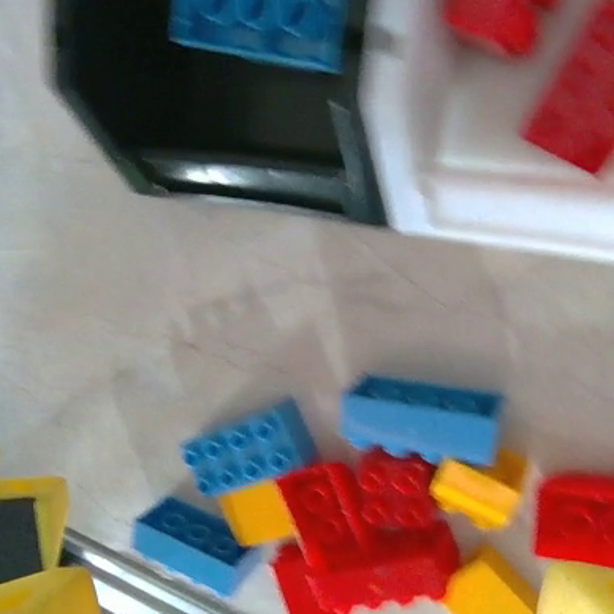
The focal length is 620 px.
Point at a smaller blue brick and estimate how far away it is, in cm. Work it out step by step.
Pixel: (178, 535)
Opposite edges: (140, 516), (250, 571)
Span in pixels = √((250 - 140)² + (571 - 516)²) = 123 px
Real span ≈ 6.7 cm
Distance = focal length · real span / span in pixels = 620 · 6.7 / 123 = 33.8 cm
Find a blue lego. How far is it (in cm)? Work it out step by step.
Pixel: (399, 416)
Opposite edges: (341, 410), (497, 432)
Span in pixels = √((497 - 341)² + (432 - 410)²) = 158 px
Real span ≈ 6.3 cm
Distance = focal length · real span / span in pixels = 620 · 6.3 / 158 = 24.7 cm
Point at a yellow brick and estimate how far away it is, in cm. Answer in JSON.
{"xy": [491, 598], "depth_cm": 27.3}
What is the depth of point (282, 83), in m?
0.263
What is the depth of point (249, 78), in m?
0.268
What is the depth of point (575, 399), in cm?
25.1
